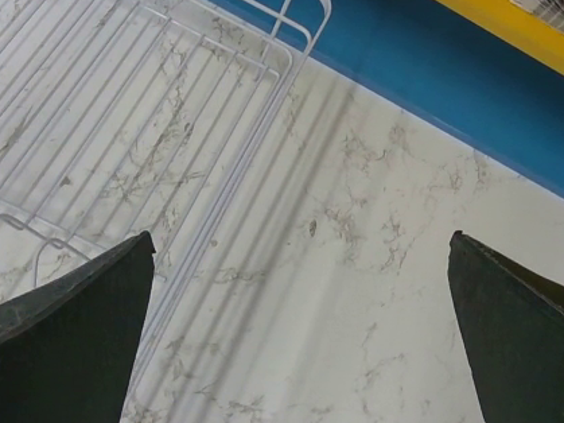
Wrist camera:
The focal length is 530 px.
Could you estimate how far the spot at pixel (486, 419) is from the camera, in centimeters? 12.2 cm
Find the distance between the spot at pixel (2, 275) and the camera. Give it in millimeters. 371 mm
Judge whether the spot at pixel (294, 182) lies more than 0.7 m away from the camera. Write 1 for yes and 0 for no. 0
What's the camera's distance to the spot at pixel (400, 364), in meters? 0.413 m
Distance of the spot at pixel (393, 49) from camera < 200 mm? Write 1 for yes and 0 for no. 0
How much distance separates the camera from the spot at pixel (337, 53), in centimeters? 46.8 cm
